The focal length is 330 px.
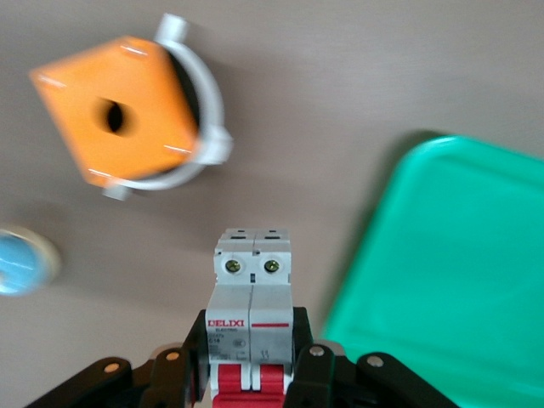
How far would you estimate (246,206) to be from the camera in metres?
0.30

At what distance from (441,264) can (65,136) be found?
36.0cm

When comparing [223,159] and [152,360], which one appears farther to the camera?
[223,159]

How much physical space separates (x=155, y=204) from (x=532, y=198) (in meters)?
0.33

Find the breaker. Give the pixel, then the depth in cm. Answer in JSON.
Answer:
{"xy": [252, 315], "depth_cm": 13.3}

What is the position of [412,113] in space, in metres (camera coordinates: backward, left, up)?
(-0.263, -0.111, 0.074)

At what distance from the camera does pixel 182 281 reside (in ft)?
1.08

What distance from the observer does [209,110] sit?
25.9 cm

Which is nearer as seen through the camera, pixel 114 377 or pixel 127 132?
pixel 114 377

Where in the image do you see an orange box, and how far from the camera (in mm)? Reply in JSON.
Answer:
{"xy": [120, 115], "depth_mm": 213}

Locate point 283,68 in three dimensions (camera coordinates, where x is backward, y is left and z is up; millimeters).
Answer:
(-254, -7, 106)

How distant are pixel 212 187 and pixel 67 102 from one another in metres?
0.12

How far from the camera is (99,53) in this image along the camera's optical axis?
0.643 ft

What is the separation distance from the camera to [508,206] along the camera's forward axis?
0.29 metres

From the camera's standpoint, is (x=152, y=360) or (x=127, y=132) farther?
(x=127, y=132)

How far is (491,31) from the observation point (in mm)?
240

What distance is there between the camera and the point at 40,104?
0.886 ft

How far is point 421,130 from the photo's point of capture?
0.27 meters

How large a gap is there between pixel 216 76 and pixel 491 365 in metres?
0.41
